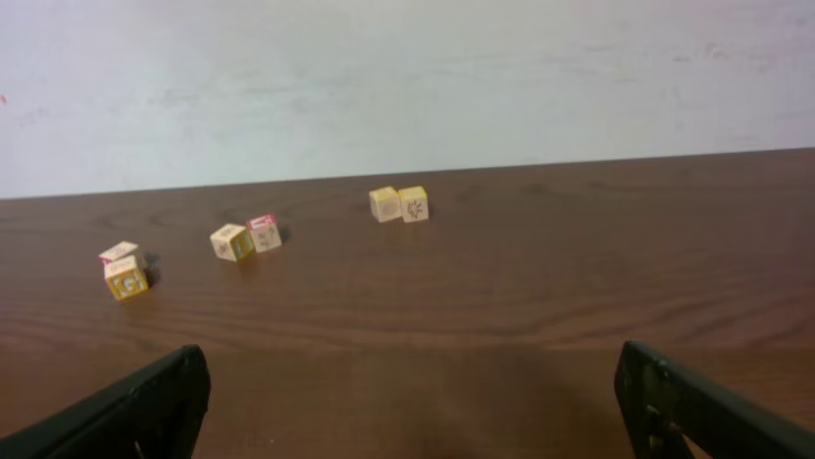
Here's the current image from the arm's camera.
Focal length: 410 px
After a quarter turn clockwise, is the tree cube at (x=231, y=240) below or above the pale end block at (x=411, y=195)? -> above
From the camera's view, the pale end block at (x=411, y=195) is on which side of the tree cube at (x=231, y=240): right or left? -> right
